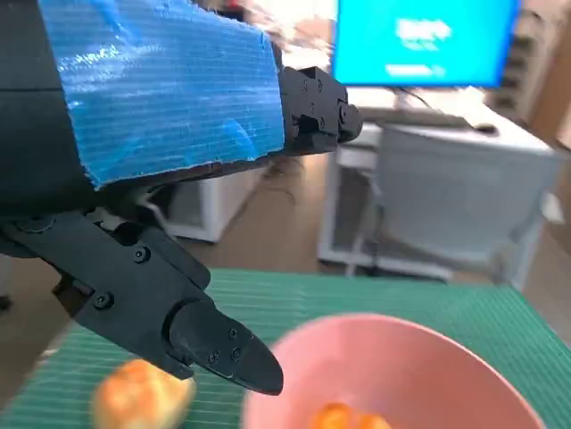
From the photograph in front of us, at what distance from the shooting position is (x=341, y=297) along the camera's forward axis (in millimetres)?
480

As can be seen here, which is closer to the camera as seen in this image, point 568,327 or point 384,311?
point 384,311

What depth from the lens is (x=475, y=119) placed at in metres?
1.237

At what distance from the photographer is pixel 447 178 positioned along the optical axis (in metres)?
1.030

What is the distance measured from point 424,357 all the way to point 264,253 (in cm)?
148.5

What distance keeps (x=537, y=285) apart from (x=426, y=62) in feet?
4.231

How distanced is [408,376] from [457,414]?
0.148 feet

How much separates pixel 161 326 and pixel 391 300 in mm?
438

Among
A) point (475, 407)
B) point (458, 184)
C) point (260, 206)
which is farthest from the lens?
point (260, 206)

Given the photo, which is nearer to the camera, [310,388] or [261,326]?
[310,388]

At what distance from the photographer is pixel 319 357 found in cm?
30.5

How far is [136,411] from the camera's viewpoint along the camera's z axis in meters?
0.275

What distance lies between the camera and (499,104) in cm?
404.9

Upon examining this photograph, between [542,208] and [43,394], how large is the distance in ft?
3.718

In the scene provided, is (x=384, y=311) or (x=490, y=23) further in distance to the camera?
(x=490, y=23)

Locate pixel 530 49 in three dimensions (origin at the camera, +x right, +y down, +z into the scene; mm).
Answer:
(2677, -1816, 3770)

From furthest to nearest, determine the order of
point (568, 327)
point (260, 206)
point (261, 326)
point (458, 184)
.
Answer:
point (260, 206) > point (568, 327) > point (458, 184) > point (261, 326)

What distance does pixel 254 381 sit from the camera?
0.401 ft

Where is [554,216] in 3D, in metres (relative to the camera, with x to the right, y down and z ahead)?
(0.736, 0.000, 0.943)

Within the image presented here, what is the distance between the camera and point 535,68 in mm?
3849

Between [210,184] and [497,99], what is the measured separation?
3865 mm

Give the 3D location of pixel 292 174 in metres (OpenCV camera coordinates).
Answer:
(0.063, -0.337, 2.815)

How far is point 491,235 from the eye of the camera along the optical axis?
1.042 m
